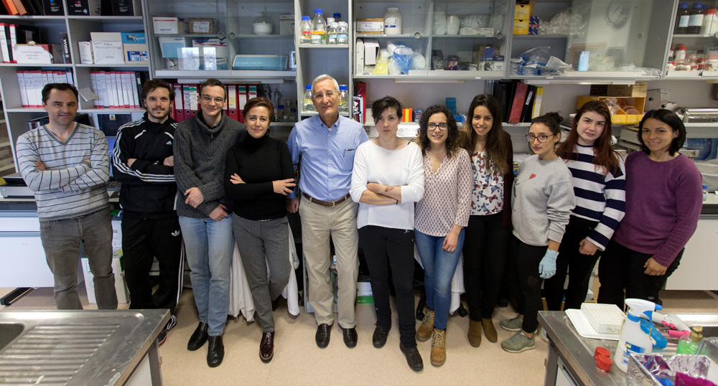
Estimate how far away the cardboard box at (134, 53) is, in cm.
315.8
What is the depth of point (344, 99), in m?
2.959
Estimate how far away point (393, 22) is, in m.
3.043
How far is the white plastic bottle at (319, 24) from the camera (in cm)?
281.1
